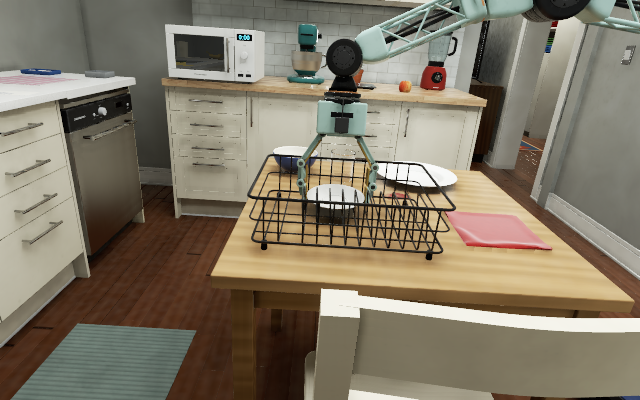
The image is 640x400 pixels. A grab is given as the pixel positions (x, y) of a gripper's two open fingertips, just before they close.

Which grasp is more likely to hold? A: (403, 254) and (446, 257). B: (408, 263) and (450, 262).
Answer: A

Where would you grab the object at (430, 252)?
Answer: [[404, 256], [445, 256]]

